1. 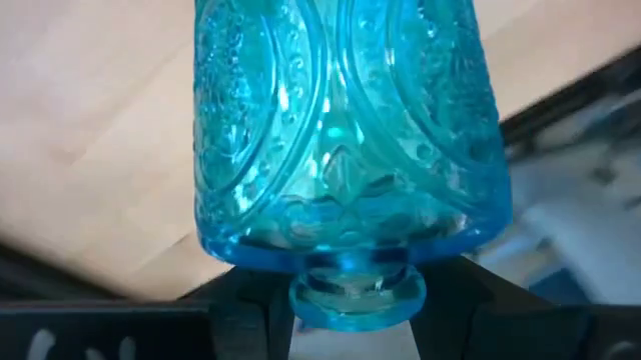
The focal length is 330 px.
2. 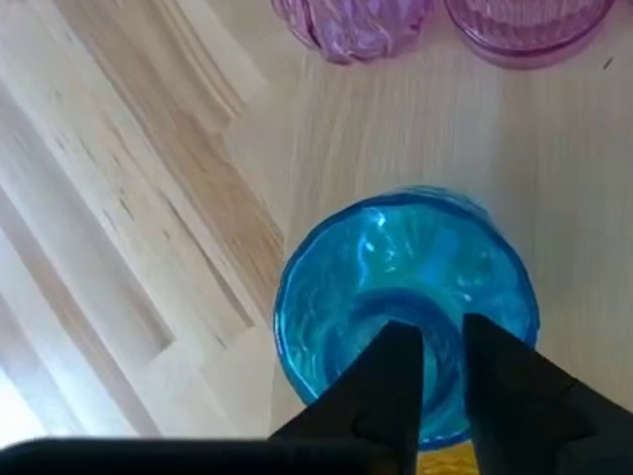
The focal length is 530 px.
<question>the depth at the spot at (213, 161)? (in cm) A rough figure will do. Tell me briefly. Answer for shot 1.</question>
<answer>Around 6 centimeters.</answer>
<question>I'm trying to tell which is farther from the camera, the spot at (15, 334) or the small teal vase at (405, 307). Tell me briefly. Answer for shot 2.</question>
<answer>The spot at (15, 334) is more distant.</answer>
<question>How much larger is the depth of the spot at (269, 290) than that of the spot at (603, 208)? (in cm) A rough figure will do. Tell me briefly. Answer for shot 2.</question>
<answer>Approximately 11 centimeters.</answer>
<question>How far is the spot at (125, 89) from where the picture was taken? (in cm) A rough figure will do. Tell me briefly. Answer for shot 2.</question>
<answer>33 centimeters, roughly.</answer>
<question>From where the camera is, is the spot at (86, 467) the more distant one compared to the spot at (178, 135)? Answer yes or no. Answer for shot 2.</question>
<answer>no</answer>
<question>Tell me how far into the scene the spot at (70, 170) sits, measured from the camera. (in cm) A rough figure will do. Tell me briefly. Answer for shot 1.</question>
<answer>It's roughly 20 centimeters from the lens.</answer>
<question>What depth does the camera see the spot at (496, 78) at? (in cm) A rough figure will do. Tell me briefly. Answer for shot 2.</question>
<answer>I'd estimate 20 centimeters.</answer>
